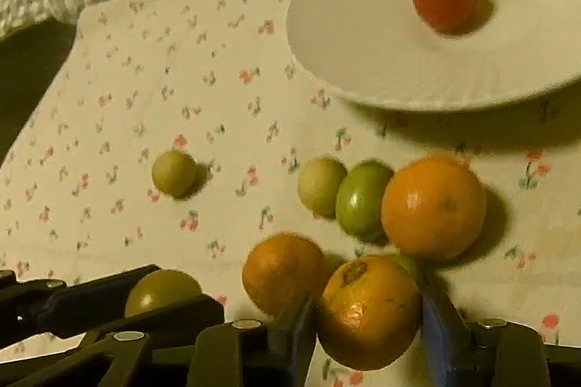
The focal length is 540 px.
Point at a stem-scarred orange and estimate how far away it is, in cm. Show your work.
Location: (369, 312)
Endpoints: (368, 371), (371, 255)
Apparent size = sqrt((371 - 368)^2 + (371 - 255)^2) = 116 px
True size ≈ 2.9 cm
Depth = focal length * true size / apparent size = 540 * 2.9 / 116 = 13.5 cm
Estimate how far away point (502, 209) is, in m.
0.222
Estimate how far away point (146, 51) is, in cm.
42.7
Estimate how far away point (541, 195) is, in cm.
21.9
